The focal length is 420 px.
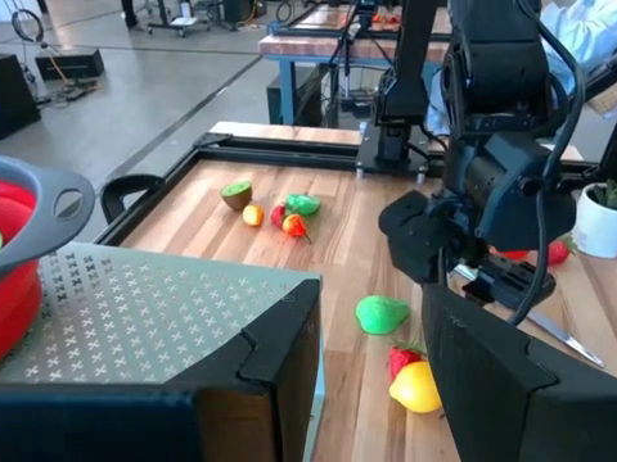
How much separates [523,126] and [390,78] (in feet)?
1.187

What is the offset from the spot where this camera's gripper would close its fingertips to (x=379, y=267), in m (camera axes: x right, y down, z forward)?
(0.077, 0.028, 0.431)

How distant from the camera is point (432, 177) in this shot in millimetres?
721

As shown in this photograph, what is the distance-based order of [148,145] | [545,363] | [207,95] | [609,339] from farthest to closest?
[207,95] > [148,145] > [609,339] > [545,363]

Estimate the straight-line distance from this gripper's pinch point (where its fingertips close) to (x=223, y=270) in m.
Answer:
0.224

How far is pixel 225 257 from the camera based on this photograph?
571 millimetres

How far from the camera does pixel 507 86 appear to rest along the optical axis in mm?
307

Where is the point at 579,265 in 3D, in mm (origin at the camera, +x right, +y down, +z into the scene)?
(357, 45, 526)

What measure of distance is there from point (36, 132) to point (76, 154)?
24.11 inches

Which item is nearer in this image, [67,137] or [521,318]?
[521,318]

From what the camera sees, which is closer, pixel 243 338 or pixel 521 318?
pixel 243 338

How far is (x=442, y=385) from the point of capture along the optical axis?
0.294 ft

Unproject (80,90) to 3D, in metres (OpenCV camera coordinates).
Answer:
(-2.098, -1.298, 3.944)

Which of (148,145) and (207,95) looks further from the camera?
(207,95)

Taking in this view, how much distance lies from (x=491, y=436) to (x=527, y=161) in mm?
244

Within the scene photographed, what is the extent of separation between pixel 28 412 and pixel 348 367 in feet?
1.334

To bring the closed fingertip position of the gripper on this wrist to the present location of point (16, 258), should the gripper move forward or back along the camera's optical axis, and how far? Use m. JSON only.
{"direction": "forward", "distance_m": 0.098}

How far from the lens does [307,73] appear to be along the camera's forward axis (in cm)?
214.7

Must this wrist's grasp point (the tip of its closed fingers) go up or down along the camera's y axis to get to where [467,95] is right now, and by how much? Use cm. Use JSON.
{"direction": "up", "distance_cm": 12.4}

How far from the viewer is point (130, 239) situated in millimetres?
612

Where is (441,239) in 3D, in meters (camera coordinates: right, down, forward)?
(0.116, 0.007, 0.356)

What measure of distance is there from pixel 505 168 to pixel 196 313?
0.773 feet

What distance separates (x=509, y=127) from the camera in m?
0.310

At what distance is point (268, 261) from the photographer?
0.562 meters

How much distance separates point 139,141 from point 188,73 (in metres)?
1.588

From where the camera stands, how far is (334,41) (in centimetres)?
165.1

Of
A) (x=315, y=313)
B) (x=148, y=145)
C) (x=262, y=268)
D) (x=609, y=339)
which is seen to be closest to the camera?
(x=315, y=313)
